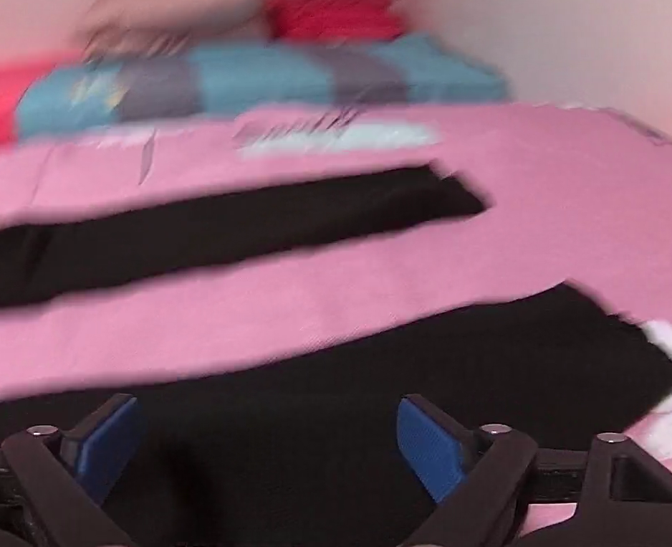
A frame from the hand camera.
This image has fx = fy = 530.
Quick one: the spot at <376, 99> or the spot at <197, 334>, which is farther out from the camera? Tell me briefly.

Looks like the spot at <376, 99>.

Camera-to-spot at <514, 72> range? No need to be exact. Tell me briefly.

Roughly 105 cm.

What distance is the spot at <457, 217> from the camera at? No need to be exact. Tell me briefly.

The depth is 37 cm.

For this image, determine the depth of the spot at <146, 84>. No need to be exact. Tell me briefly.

Close to 93 cm.

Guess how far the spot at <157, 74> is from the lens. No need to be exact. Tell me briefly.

It's about 99 cm away.

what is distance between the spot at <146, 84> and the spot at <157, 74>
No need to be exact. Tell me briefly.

Best guess: 7 cm.

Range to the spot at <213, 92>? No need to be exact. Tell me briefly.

Maybe 94 cm.

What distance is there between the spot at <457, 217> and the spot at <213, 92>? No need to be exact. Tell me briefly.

About 72 cm apart.

